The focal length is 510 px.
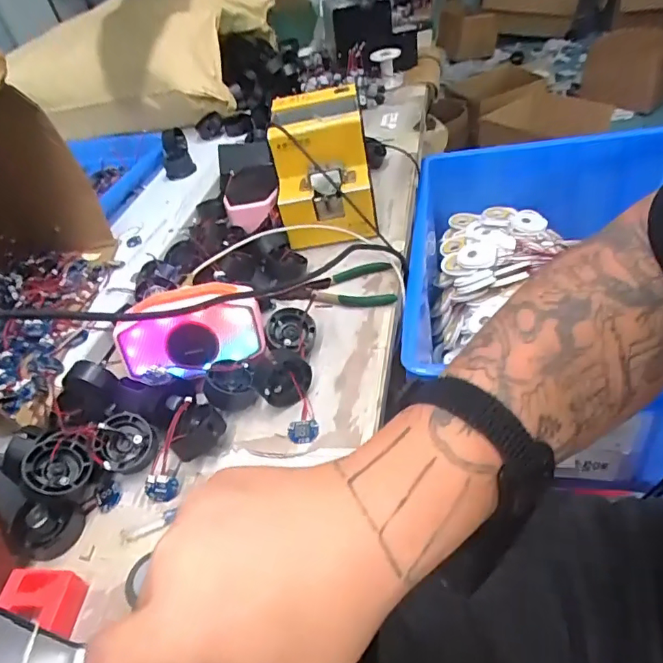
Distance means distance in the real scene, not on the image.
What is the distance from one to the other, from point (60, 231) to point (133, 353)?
12.54 inches

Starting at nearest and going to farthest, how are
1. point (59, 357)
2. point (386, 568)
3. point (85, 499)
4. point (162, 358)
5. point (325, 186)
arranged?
point (386, 568), point (85, 499), point (162, 358), point (59, 357), point (325, 186)

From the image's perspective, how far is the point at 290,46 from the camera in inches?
44.84

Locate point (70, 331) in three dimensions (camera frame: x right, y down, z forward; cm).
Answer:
(-30.5, 0.0, 59.7)

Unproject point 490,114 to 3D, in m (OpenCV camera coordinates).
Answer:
(0.566, -0.776, 1.820)

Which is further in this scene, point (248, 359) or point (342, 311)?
point (342, 311)

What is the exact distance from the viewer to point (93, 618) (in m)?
0.399

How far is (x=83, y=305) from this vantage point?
0.636 meters

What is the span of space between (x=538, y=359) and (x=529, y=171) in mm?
705

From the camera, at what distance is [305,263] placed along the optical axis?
65.3 cm

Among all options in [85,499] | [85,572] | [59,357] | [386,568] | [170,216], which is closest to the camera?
[386,568]

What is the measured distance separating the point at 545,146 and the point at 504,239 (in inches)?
6.61

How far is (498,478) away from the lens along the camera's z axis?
225 millimetres

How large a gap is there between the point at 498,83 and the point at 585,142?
1.607 metres

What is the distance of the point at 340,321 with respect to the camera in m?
0.583

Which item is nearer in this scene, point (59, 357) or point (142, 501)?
point (142, 501)

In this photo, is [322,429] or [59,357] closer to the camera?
[322,429]

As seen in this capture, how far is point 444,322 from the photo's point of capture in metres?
0.800

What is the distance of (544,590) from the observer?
382 millimetres

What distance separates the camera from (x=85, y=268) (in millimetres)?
688

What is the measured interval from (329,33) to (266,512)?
46.20 inches

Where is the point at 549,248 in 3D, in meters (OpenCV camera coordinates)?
(0.331, -0.126, 0.775)

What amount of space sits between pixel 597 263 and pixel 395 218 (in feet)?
1.562
